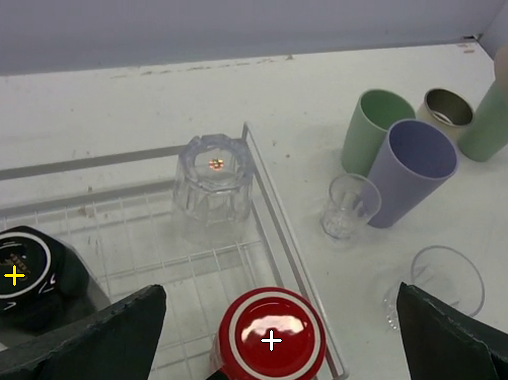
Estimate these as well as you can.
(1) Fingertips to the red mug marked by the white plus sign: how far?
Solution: 149 mm.
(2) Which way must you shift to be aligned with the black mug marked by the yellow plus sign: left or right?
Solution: Left.
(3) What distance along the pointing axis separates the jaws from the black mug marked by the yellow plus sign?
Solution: 71 mm.
